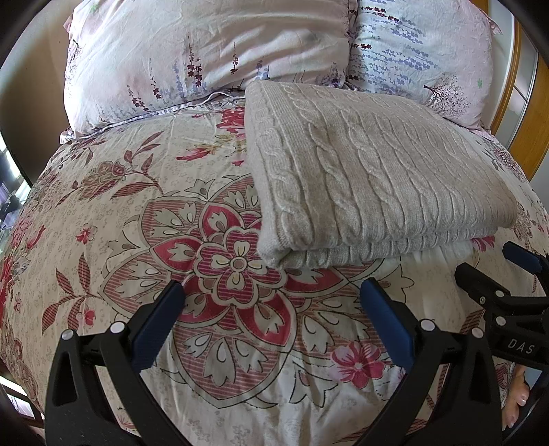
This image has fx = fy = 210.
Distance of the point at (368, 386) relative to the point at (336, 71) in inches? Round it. Approximately 14 in.
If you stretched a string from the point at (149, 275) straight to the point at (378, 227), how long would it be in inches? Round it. roughly 5 in
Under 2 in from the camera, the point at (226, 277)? Nope.
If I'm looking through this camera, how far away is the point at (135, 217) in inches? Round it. 6 in from the camera.
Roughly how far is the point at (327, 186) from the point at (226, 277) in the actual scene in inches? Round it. Looks like 3 in.
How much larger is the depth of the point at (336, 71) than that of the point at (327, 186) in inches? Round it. by 6 in
